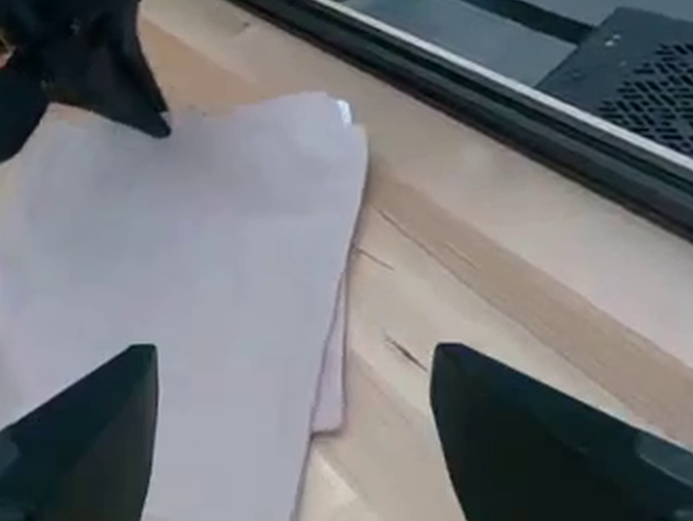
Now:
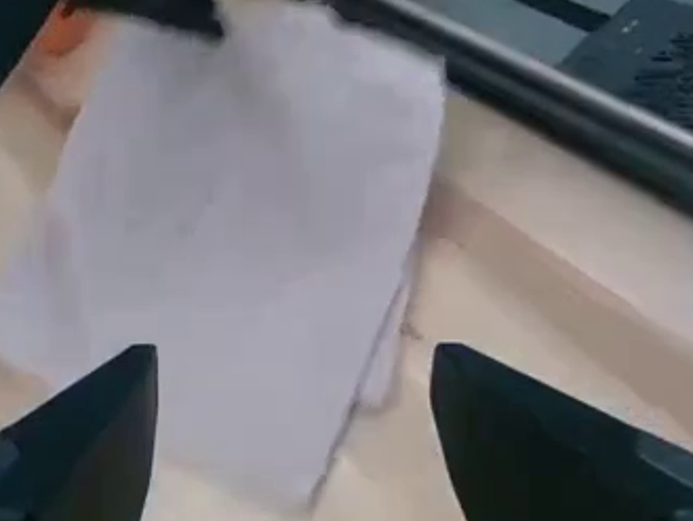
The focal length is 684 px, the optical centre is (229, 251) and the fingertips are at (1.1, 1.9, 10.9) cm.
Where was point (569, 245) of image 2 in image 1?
[547, 257]
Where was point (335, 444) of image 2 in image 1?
[310, 468]
